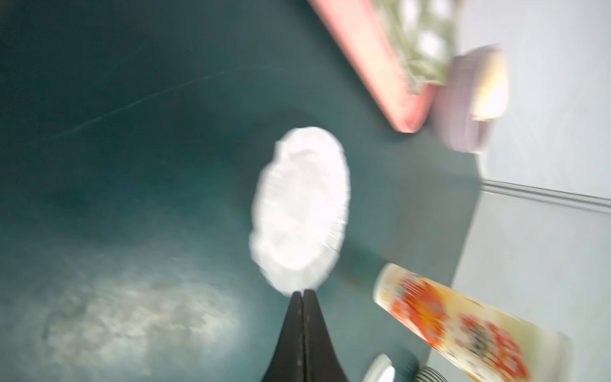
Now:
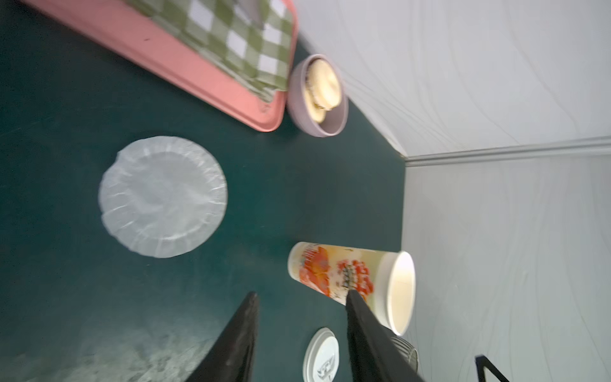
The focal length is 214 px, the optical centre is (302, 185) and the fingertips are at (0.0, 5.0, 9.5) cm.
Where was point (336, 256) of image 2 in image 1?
[457, 305]
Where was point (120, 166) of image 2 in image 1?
[274, 162]
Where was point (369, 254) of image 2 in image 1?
[510, 320]
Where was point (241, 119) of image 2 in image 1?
[386, 110]
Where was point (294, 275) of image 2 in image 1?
[382, 302]
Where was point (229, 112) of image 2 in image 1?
[378, 99]
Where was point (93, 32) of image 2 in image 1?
out of view
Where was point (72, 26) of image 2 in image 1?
out of view
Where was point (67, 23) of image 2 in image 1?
out of view
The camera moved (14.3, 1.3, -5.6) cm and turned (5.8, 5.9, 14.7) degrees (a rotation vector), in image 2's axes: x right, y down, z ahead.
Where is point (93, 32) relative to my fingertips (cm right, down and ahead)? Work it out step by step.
Same point in image 1: out of view, so can't triangulate
Depth ≈ 18.3 cm
Right of the camera ≈ -18.0 cm
Down from the camera ≈ -12.4 cm
From the fingertips = (right, down, depth) - fingertips = (-18.0, -12.4, 18.3) - (0.0, 5.0, 9.5) = (-18.0, -17.4, 8.8) cm
Between the fingers? no
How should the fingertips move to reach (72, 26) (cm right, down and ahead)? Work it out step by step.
Same point in image 1: out of view, so can't triangulate
Depth ≈ 17.4 cm
Right of the camera ≈ -18.8 cm
Down from the camera ≈ -12.2 cm
From the fingertips = (right, down, depth) - fingertips = (-18.8, -12.2, 17.4) - (0.0, 5.0, 9.5) = (-18.8, -17.2, 7.9) cm
Between the fingers? no
